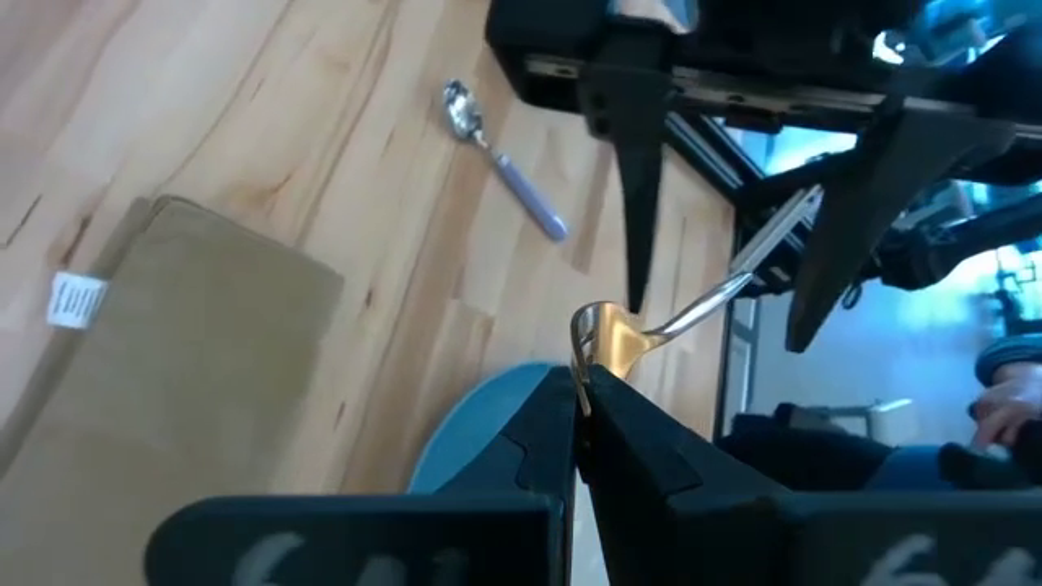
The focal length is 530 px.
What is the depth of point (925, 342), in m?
3.173
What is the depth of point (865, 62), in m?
0.160
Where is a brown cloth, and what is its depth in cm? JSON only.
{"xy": [171, 389], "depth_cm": 26.9}
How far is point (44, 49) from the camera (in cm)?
26.7
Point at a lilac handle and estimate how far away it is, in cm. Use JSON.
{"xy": [533, 202], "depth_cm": 46.0}
